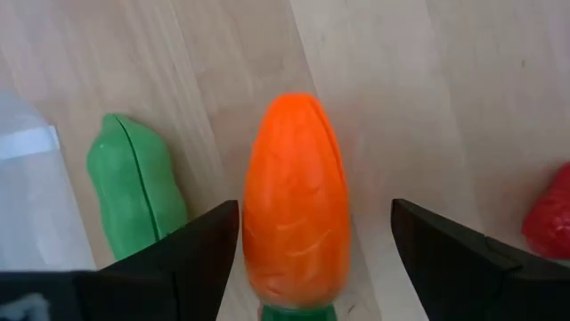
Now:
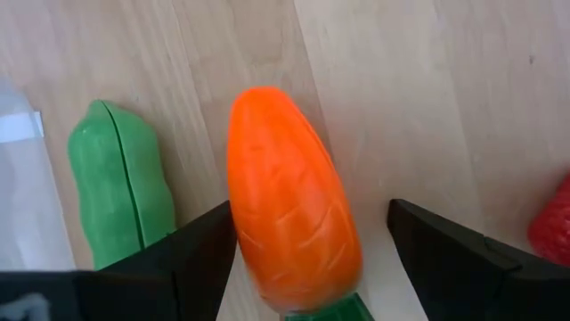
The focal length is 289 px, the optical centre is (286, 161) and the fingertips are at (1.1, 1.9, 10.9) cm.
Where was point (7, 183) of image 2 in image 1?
[27, 191]
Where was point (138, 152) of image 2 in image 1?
[151, 160]
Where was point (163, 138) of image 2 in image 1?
[172, 145]
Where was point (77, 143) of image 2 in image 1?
[95, 156]
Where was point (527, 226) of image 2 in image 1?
[521, 223]
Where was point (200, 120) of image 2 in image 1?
[207, 128]
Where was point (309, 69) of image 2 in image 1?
[309, 74]
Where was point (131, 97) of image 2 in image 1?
[139, 108]
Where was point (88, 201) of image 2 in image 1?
[108, 208]
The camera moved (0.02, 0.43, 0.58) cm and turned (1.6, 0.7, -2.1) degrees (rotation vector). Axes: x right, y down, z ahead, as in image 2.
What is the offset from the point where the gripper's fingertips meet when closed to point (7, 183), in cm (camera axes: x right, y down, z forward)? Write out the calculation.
Match in image 1: (27, 191)
Lens distortion: small
With the camera's turn undone = (27, 191) rotated by (-1.6, -0.7, 2.1) degrees = (19, 190)
Shift in x = 19 - 7 = 12 px
Pixels from centre = 19 - 286 = -267 px
Depth = (focal length × move right - pixels from centre × move ahead) / shift = (289 × 0.02 - (-267) × 0.58) / 12 = (5.78 - (-154.86)) / 12 = 160.64 / 12 = 13.4 cm
Right of the camera ≈ -13.1 cm
Down from the camera ≈ 1.0 cm
Offset = (right, down, depth) - fingertips = (-13.1, 1.0, 13.4) - (1.1, 1.9, 10.9) = (-14.2, -0.9, 2.5) cm
Between the fingers? no
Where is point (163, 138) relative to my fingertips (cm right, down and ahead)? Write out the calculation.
Match in image 1: (172, 145)
Lens distortion: small
With the camera's turn undone = (172, 145) rotated by (-1.6, -0.7, 2.1) degrees = (169, 149)
Shift in y = 149 - 138 = 11 px
Pixels from centre = 149 - 161 = -12 px
Depth = (focal length × move down - pixels from centre × move ahead) / shift = (289 × 0.43 - (-12) × 0.58) / 11 = (124.27 - (-6.96)) / 11 = 131.23 / 11 = 11.9 cm
Right of the camera = (x - centre x) × depth / focal length = (163 - 286) × 11.9 / 289 = -5.1 cm
Down from the camera = (y - centre y) × depth / focal length = (138 - 161) × 11.9 / 289 = -0.9 cm
Offset = (right, down, depth) - fingertips = (-5.1, -0.9, 11.9) - (1.1, 1.9, 10.9) = (-6.2, -2.8, 1.0) cm
Between the fingers? no
